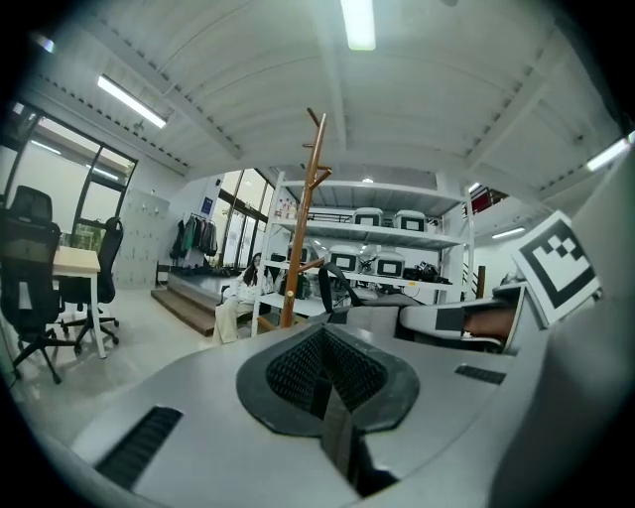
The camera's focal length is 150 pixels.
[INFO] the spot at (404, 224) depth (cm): 124.1
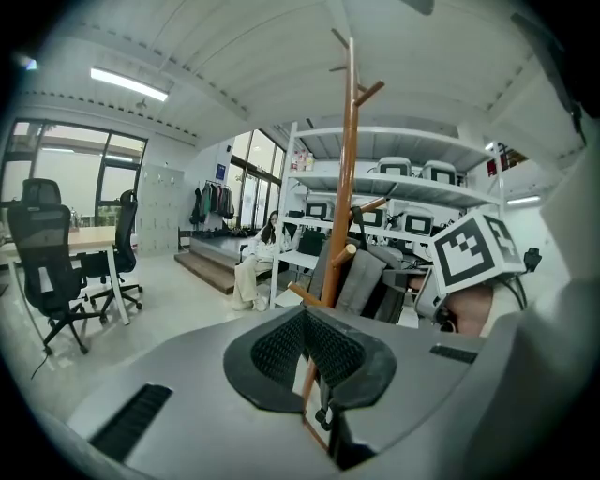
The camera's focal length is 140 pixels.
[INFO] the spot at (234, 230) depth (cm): 458.2
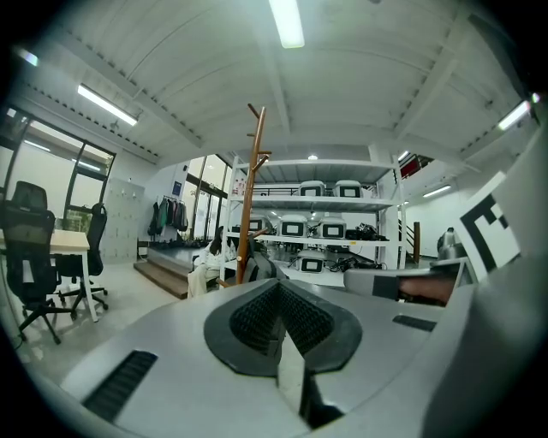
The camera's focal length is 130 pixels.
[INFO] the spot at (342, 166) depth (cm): 128.5
